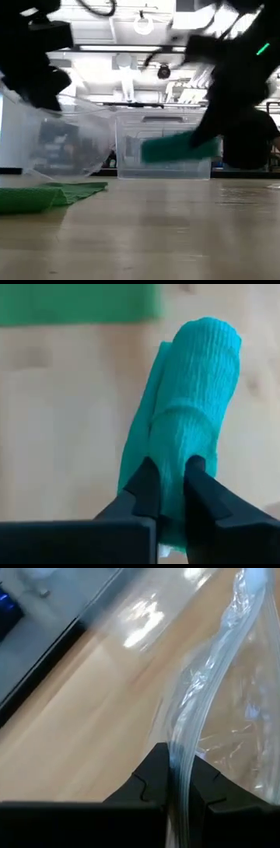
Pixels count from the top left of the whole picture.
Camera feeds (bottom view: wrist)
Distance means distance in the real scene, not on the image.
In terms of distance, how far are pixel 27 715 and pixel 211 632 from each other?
0.922 ft

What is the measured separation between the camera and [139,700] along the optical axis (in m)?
0.28

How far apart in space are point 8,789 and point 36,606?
9.620 ft

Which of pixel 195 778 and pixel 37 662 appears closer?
pixel 195 778

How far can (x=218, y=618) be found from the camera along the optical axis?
0.28 metres

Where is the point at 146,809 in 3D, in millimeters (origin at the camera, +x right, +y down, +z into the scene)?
(1, 14, 35)

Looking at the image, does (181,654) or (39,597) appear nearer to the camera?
(181,654)

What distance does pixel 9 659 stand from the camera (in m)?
2.48

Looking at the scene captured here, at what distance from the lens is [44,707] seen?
0.36 meters

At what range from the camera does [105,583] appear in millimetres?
434

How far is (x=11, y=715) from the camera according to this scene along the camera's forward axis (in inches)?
15.57

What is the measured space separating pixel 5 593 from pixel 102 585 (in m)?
2.80

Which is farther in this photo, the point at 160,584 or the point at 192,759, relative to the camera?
the point at 160,584

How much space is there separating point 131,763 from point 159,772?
17.7 cm

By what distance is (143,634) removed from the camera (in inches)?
13.10

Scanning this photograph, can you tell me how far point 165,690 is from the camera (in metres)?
0.27

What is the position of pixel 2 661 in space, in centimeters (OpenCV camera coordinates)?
(-138.0, -47.3, 252.7)
